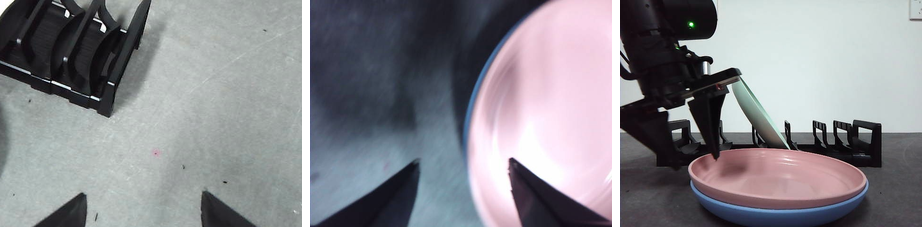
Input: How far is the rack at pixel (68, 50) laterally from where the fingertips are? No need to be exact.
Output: Looks like 0.07 meters to the left.
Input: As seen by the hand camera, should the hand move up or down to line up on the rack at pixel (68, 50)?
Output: Go up to aim at the rack at pixel (68, 50).
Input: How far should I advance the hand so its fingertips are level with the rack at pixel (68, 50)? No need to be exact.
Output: 0.19 meters in the pointing direction.
